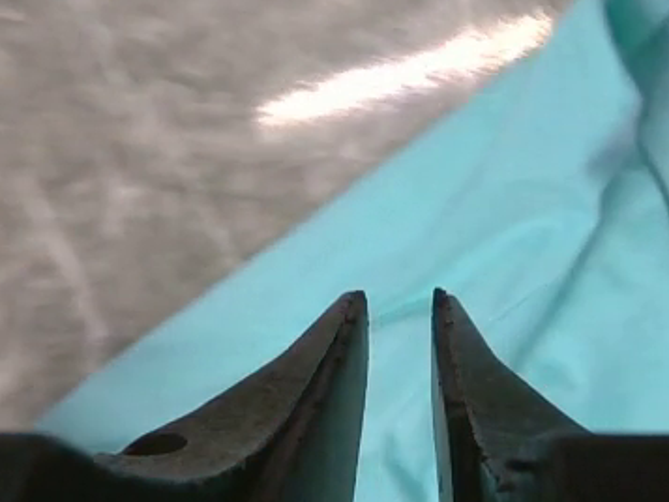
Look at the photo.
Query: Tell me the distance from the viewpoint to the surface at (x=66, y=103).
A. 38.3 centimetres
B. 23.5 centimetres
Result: A
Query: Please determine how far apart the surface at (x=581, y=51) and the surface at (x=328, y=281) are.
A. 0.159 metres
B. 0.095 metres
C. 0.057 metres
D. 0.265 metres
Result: A
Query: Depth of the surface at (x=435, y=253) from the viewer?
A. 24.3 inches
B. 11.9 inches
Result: B
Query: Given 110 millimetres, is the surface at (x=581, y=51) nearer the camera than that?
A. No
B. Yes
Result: A
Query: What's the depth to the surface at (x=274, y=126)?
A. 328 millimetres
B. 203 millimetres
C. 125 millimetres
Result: A
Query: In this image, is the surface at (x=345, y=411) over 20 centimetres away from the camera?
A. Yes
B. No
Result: B
